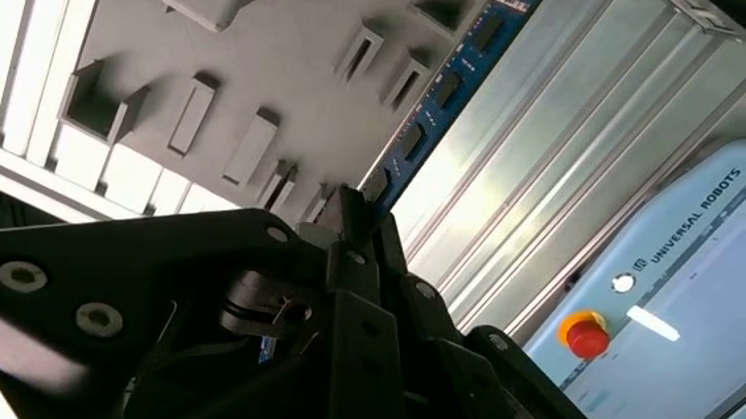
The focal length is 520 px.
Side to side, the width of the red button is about 2.9 centimeters.
